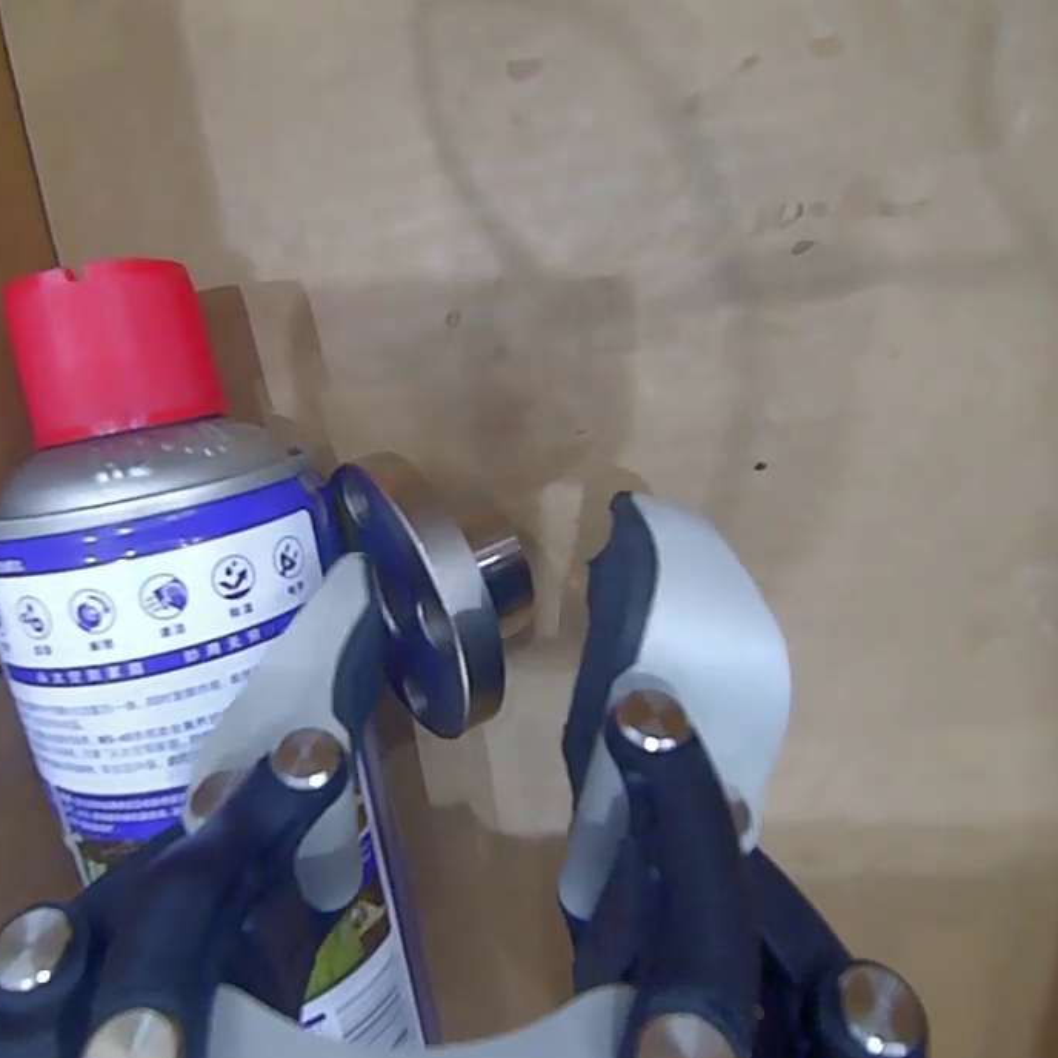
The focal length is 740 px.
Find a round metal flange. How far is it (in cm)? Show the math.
Pixel: (451, 574)
Edges: (408, 463), (488, 717)
Span in pixels = √((488 - 408)² + (717 - 463)²) = 266 px
True span ≈ 4.5 cm
Distance from the camera = focal length · true span / span in pixels = 740 · 4.5 / 266 = 12.5 cm
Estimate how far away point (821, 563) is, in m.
0.143
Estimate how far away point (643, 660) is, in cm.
9.5
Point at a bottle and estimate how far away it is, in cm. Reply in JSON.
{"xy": [157, 540], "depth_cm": 10.9}
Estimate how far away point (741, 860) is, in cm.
7.5
